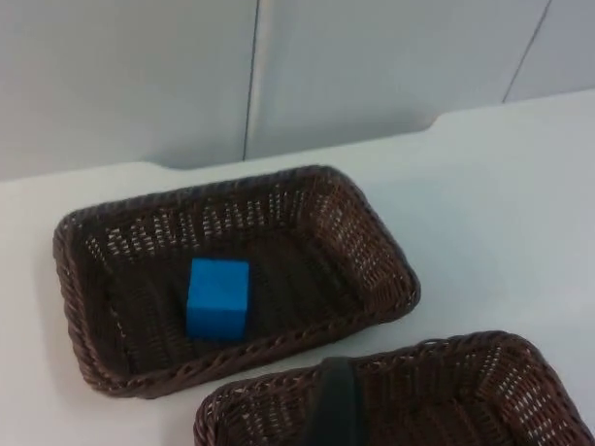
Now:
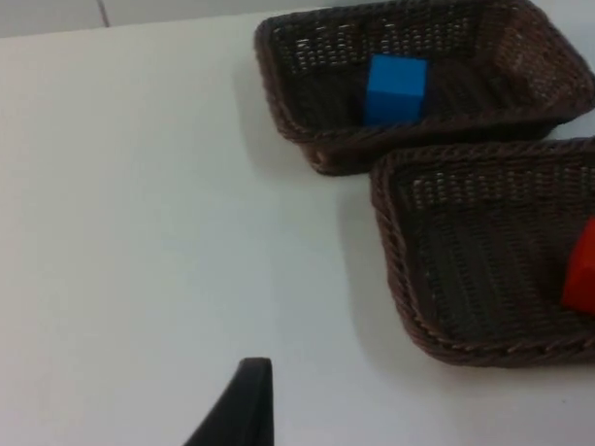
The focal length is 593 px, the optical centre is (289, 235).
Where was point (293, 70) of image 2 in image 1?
[105, 262]
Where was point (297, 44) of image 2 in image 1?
[107, 234]
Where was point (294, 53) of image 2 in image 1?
[105, 246]
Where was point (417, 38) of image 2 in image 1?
[239, 216]
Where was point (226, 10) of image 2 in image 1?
[25, 173]
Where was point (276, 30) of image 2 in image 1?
[80, 226]
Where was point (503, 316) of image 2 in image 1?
out of view
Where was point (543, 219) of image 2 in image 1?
[376, 431]
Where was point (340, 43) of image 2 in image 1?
[156, 229]
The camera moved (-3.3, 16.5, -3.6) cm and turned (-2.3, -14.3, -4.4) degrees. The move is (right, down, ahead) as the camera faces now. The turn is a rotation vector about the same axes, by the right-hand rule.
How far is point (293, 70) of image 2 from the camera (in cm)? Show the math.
Same point in image 1: (105, 262)
Lens distortion: small
With the camera's turn undone = (105, 262) rotated by (2.3, 14.3, 4.4) degrees = (258, 229)
Parallax in y = 229 - 70 = 159 px
Pixels from centre = 229 - 235 = -6 px
Depth = (focal length · move down - pixels from centre · move ahead) / parallax = (593 · 16.5 - (-6) · (-3.6)) / 159 = (9784.5 - 21.6) / 159 = 9762.9 / 159 = 61.4 cm
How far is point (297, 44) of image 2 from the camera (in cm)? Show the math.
Same point in image 1: (107, 234)
Lens distortion: small
With the camera's turn undone = (107, 234) rotated by (2.3, 14.3, 4.4) degrees = (262, 203)
Parallax in y = 203 - 44 = 159 px
Pixels from centre = 203 - 235 = -32 px
Depth = (focal length · move down - pixels from centre · move ahead) / parallax = (593 · 16.5 - (-32) · (-3.6)) / 159 = (9784.5 - 115.2) / 159 = 9669.3 / 159 = 60.8 cm
